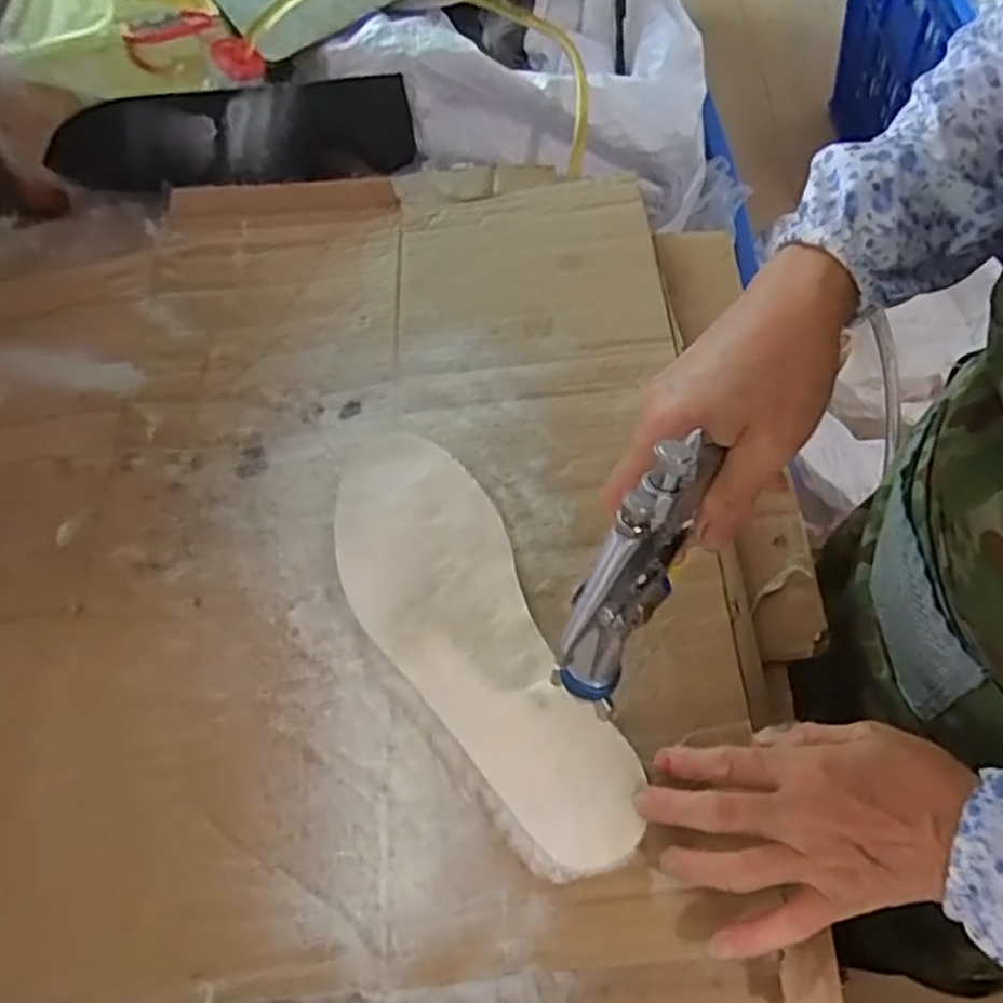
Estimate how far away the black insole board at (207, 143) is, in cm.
70.0
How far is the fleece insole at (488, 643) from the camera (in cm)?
43.1
